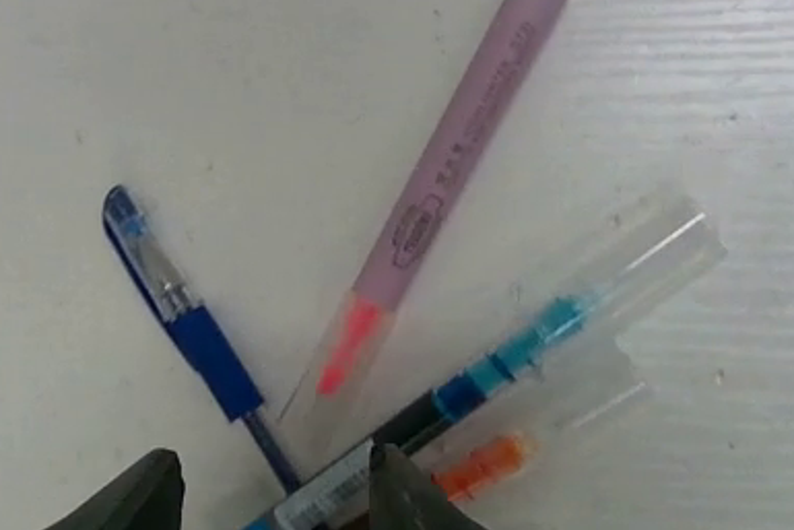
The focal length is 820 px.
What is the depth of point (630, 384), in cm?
17.0
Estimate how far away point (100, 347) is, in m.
0.214
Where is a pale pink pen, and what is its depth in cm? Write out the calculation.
Pixel: (526, 17)
Edge pixels: (407, 182), (451, 205)
Apparent size = √((451 − 407)² + (205 − 182)²) = 50 px
Actual size ≈ 1.1 cm
Distance = focal length × actual size ÷ apparent size = 820 × 1.1 ÷ 50 = 18.0 cm
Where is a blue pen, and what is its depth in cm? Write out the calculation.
Pixel: (190, 326)
Edge pixels: (106, 200), (296, 485)
Apparent size = √((296 − 106)² + (485 − 200)²) = 343 px
Actual size ≈ 8.4 cm
Distance = focal length × actual size ÷ apparent size = 820 × 8.4 ÷ 343 = 20.1 cm
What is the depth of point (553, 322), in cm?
17.1
